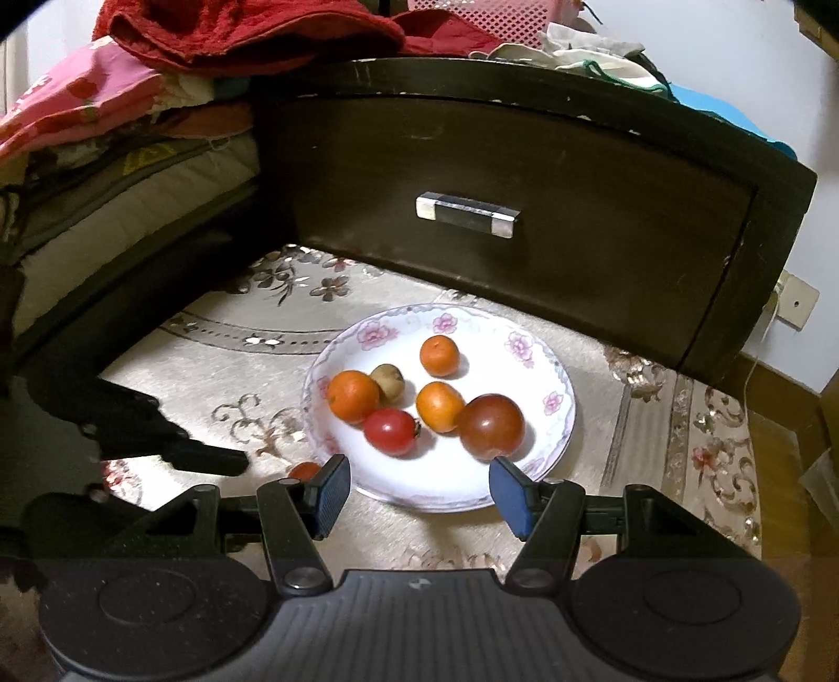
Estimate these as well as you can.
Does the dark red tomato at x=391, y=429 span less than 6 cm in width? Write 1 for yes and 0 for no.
1
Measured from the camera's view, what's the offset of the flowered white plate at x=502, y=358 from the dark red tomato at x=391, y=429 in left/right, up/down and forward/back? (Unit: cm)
8.0 cm right; 4.5 cm up; 6.5 cm forward.
